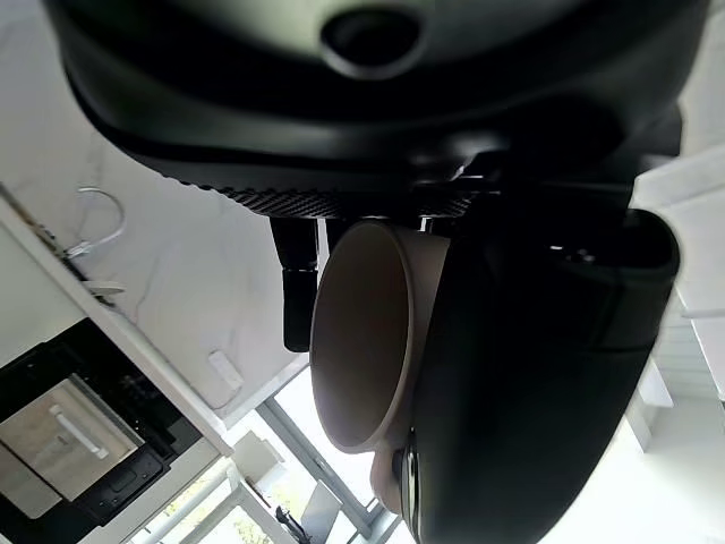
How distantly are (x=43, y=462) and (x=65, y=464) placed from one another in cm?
4.8

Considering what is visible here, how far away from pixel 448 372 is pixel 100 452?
1247 millimetres

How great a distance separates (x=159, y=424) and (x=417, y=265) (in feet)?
4.418

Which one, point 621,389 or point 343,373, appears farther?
point 343,373

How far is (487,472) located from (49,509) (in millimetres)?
1323

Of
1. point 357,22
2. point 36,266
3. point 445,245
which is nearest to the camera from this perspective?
point 357,22

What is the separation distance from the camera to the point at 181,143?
0.176 feet

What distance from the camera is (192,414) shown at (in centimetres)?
117.4

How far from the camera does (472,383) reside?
61 mm

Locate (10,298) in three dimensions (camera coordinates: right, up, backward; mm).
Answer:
(-1097, -39, -1005)

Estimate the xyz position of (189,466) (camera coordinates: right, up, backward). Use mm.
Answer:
(-641, -613, -1163)

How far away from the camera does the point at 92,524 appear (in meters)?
0.914

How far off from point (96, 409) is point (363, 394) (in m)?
1.208

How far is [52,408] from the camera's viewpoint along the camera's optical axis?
35.62 inches

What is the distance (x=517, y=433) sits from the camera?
6.1 centimetres

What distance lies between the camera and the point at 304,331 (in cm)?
16.0

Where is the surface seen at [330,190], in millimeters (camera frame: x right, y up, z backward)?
(-10, 20, -71)

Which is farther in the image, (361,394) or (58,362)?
(58,362)

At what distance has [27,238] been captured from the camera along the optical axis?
1.021 meters

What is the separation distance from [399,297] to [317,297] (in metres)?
0.033

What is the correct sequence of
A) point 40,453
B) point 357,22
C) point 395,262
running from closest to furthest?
point 357,22 < point 395,262 < point 40,453

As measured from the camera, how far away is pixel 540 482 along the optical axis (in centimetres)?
6.3

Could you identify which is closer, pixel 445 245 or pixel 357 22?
pixel 357 22
